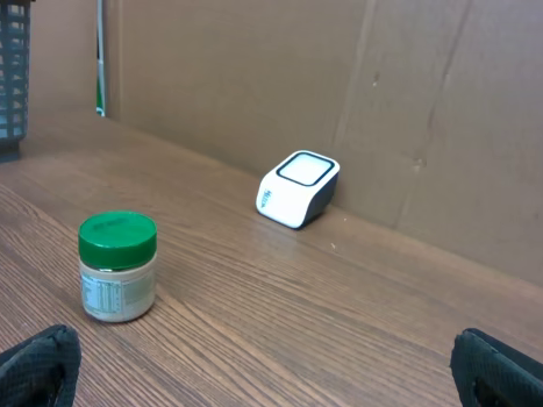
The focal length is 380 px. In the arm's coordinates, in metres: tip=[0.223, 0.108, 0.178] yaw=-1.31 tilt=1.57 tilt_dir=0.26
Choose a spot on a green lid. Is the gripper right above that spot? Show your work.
Green lid: pixel (119, 231)
Spot straight below the gripper: below the image
Gap right in the image: about -0.120 m
Gap up in the image: about 0.219 m
Image right, in the arm's axes = (cos(yaw), sin(yaw)) = (cos(-1.31), sin(-1.31)) = (0.258, -0.966)
Image up, in the arm's axes = (-sin(yaw), cos(yaw)) = (0.966, 0.258)
Move = gap right * image right + gap up * image up = -0.120 * (0.258, -0.966) + 0.219 * (0.966, 0.258) = (0.181, 0.172) m
Target = tip + move = (0.223, 0.108) + (0.181, 0.172) = (0.404, 0.280) m
Distance to move = sqrt(0.181^2 + 0.172^2) = 0.250 m
Lined up (within 0.02 m)? 0.250 >= 0.02, so no
